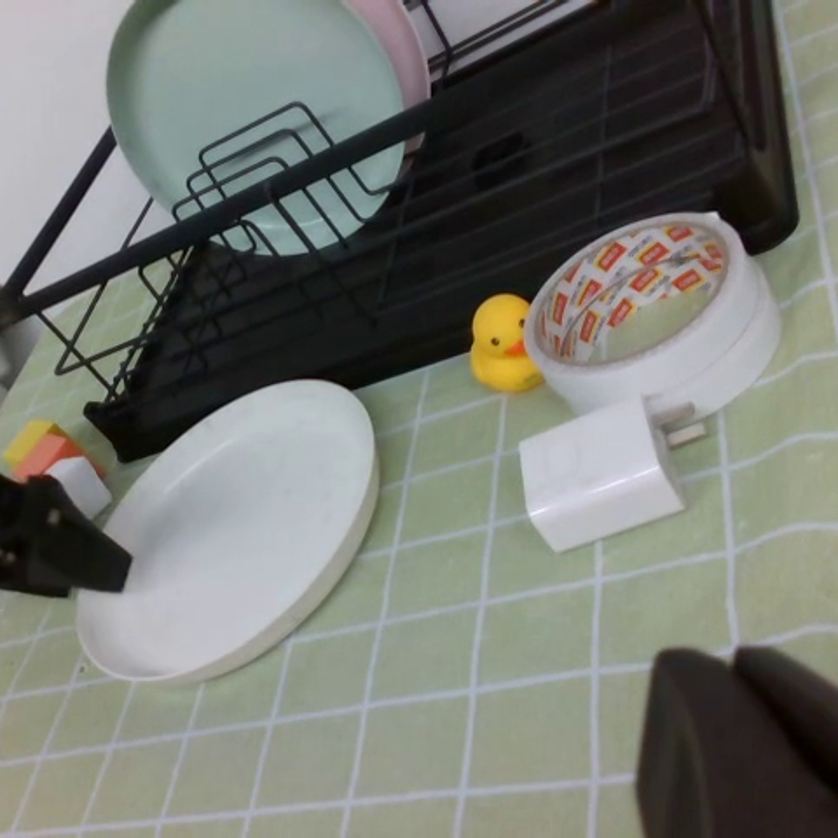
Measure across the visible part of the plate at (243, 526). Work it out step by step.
True size ≈ 18.6 cm
Edge pixels: (102, 668), (364, 406)
Size in pixels = sqrt((364 - 102)^2 + (668 - 406)^2) = 371 px
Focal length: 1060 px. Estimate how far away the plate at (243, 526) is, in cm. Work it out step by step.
Depth = focal length * true size / size in pixels = 1060 * 18.6 / 371 = 53.1 cm
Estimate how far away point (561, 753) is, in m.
0.366
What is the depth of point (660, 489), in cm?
38.9
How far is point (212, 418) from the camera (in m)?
0.610
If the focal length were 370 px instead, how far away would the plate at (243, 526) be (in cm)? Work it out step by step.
Depth = focal length * true size / size in pixels = 370 * 18.6 / 371 = 18.5 cm
